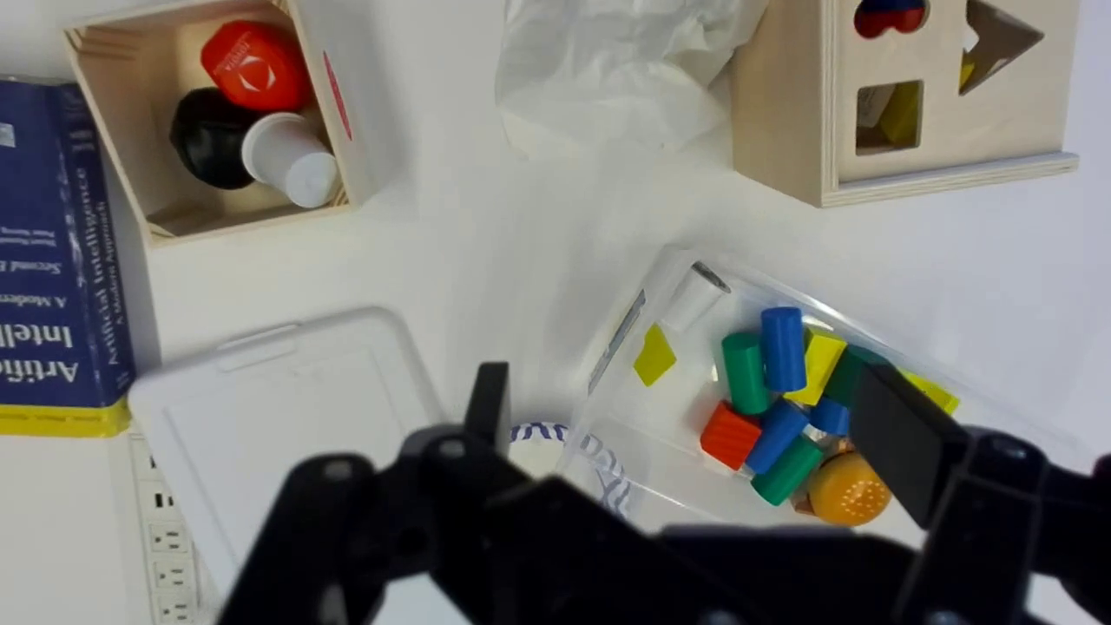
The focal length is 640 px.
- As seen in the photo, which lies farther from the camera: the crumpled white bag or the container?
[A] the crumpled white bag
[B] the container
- B
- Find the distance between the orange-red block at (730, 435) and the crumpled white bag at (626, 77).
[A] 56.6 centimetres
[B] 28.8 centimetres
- B
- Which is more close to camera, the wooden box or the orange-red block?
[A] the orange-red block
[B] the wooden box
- B
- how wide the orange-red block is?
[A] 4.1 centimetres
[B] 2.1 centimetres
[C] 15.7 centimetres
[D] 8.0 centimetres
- A
